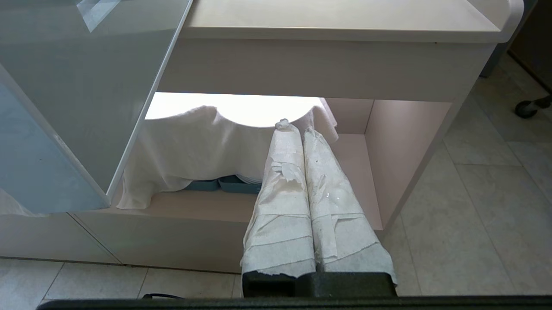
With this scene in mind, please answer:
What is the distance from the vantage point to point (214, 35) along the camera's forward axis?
34.9cm

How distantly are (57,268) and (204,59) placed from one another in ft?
3.69

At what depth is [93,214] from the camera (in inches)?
29.33

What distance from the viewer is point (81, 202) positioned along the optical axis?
5.42 inches

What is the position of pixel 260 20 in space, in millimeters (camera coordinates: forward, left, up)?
(350, 20, 169)

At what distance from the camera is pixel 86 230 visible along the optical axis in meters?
0.83

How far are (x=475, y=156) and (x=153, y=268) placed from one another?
153.8 centimetres

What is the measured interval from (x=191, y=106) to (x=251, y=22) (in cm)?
32.6

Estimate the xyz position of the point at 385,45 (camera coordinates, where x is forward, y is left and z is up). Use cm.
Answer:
(34.6, -13.4, 13.7)

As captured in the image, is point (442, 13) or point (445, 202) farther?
point (445, 202)

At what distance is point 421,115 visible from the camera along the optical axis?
0.51m

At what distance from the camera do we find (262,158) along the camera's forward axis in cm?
63.6

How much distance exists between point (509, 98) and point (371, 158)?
140.8cm

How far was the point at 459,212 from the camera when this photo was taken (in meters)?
1.19

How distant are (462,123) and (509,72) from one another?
2.276 feet

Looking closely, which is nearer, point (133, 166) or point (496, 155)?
point (133, 166)

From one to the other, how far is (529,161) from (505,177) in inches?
7.47

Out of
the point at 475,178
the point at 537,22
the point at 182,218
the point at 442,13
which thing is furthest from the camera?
the point at 537,22

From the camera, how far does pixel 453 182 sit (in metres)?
1.28

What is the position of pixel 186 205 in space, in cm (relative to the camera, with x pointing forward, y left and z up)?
(74.9, 24.2, -13.3)

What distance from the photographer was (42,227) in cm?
82.7

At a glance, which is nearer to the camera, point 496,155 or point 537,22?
point 496,155

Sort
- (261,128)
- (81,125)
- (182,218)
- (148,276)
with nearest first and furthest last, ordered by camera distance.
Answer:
1. (81,125)
2. (261,128)
3. (182,218)
4. (148,276)
